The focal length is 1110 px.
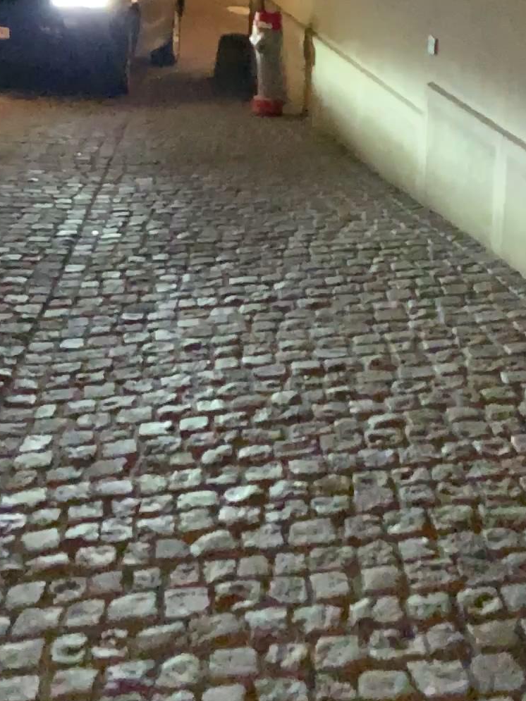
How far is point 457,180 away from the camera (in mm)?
4788

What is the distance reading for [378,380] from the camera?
3.29 m

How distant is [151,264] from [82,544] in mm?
2091

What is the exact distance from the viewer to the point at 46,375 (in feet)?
11.5

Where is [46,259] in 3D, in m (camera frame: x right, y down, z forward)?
(-0.90, -0.38, 4.61)

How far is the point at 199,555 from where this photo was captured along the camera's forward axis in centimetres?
249

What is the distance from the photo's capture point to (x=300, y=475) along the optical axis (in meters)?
2.78

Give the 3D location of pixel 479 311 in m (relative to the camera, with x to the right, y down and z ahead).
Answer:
(0.74, -0.13, 3.77)

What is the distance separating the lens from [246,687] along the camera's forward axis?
206 centimetres

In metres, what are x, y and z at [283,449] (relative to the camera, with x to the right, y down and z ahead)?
(0.05, 0.25, 2.93)

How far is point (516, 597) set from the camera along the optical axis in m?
2.24

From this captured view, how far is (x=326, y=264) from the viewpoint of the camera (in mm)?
4401

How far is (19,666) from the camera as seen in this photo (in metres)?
2.19
